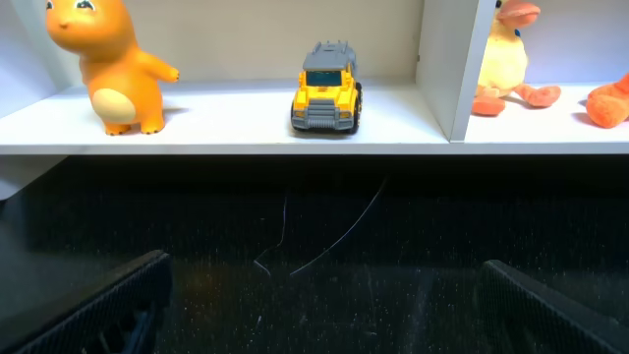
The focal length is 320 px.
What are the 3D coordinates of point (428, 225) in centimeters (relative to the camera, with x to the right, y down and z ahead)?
(12.5, 5.0, 32.9)

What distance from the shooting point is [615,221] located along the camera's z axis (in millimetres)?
317

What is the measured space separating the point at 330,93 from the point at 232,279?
187mm

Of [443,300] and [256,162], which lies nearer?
[443,300]

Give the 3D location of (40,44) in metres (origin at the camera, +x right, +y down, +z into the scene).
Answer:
(-0.381, -0.190, 0.451)

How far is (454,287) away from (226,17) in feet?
1.356

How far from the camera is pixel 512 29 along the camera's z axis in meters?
0.318

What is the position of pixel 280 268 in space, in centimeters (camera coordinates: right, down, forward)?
(-2.5, 8.4, 29.2)

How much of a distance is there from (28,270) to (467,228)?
43.5cm

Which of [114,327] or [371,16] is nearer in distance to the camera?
[114,327]

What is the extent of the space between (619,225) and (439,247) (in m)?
0.184

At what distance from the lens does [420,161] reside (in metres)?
0.431

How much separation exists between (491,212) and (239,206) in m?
0.280

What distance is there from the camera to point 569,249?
29.2 centimetres

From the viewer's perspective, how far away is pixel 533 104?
331mm

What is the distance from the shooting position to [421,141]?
0.290 m

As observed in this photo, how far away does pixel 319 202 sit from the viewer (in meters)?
0.371

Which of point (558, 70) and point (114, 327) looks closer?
point (114, 327)

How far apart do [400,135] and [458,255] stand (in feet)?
0.406

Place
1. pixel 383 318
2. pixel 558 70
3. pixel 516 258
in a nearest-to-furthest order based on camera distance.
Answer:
pixel 383 318
pixel 516 258
pixel 558 70

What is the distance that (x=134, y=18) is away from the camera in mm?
433

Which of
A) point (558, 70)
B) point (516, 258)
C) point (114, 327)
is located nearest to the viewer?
point (114, 327)

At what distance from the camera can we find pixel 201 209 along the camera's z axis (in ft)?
1.220
